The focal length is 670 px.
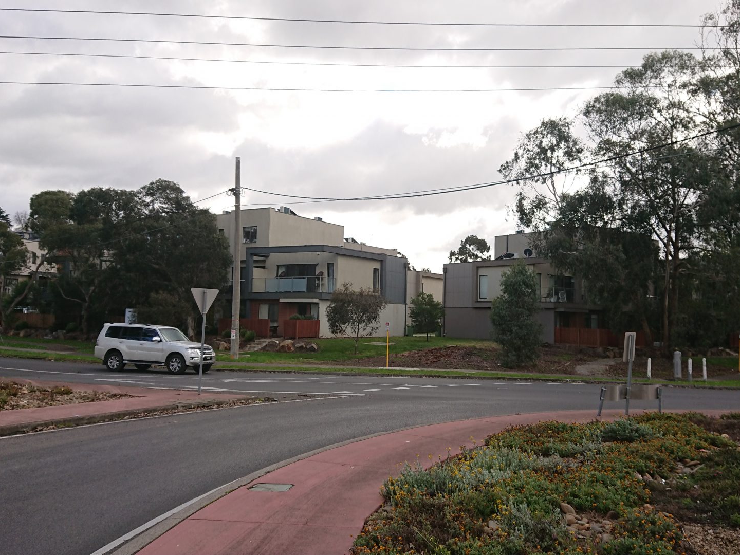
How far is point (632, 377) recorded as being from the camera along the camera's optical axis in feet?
113

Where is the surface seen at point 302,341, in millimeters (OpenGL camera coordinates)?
(-4168, -3960, -41861)

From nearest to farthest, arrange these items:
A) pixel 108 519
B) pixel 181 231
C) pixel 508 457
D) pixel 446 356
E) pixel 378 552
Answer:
pixel 378 552, pixel 108 519, pixel 508 457, pixel 446 356, pixel 181 231

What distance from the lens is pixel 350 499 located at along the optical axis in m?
7.43

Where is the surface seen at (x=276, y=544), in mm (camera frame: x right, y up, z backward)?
(-816, -2328, -5907)

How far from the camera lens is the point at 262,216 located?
51.4 meters

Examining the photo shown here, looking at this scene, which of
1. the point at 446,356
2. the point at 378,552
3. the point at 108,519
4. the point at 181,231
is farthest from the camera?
the point at 181,231

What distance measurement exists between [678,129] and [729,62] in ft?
21.3

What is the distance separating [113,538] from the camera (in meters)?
6.29

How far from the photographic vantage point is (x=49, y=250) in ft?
156

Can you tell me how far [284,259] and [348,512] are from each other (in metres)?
43.0

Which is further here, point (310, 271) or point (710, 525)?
point (310, 271)

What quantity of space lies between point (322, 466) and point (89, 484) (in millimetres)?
2905

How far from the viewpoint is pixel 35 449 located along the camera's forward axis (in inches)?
408

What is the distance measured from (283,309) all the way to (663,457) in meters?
41.1

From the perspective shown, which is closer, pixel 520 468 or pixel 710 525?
pixel 710 525

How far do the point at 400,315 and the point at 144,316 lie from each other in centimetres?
2006

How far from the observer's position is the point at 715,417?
45.7ft

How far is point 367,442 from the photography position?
36.5ft

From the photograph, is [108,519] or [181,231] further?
[181,231]

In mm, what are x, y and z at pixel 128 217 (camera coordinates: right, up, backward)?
(-15980, 3960, -45186)

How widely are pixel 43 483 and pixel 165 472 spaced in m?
1.44

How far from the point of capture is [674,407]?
58.3 feet
